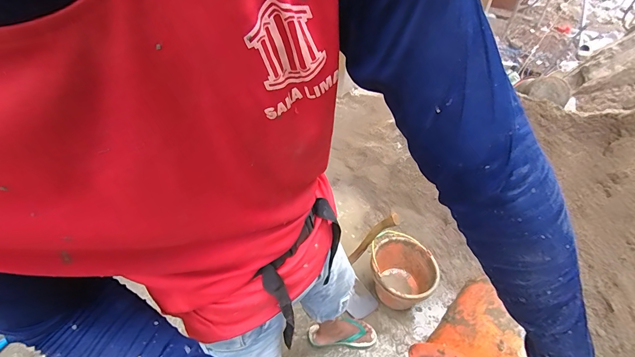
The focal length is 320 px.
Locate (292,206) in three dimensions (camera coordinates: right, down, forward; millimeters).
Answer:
(-30, 34, 386)

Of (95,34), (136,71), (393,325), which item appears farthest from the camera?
(393,325)

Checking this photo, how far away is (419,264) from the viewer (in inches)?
53.76

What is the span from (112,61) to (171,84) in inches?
1.32

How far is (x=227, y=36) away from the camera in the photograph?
0.656 ft

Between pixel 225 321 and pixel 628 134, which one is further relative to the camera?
pixel 628 134

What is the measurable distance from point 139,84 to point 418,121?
0.636ft

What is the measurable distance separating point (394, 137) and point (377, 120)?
0.217 m

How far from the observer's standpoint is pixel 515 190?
26.2cm

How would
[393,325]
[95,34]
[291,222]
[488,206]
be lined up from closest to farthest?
[95,34]
[488,206]
[291,222]
[393,325]

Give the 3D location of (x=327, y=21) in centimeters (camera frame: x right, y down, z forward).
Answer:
(0.6, -10.7, 21.9)

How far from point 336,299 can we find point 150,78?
77.3 cm

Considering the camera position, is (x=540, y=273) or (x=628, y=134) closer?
(x=540, y=273)

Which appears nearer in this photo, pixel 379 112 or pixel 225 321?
pixel 225 321

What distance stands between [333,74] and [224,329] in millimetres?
371

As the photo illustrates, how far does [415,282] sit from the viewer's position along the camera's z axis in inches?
56.32

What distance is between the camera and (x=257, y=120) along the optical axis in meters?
0.252

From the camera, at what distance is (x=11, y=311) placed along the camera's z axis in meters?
0.271

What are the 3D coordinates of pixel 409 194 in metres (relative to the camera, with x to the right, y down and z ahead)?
(0.514, 0.092, 1.804)

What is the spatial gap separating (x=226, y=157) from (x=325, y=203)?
24.2 centimetres

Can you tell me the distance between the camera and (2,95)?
15.9cm

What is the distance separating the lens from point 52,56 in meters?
0.158

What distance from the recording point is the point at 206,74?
208 millimetres
